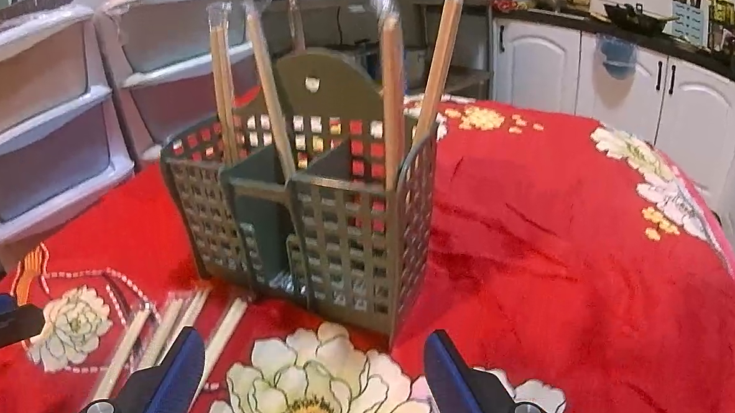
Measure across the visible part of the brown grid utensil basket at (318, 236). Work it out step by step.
Actual size ≈ 16.8 cm
Edges: (265, 294), (345, 60)
Size in pixels = √((345 − 265)² + (294 − 60)²) = 247 px
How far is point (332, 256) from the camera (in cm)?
21.8
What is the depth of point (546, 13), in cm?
119.5
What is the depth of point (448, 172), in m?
0.38
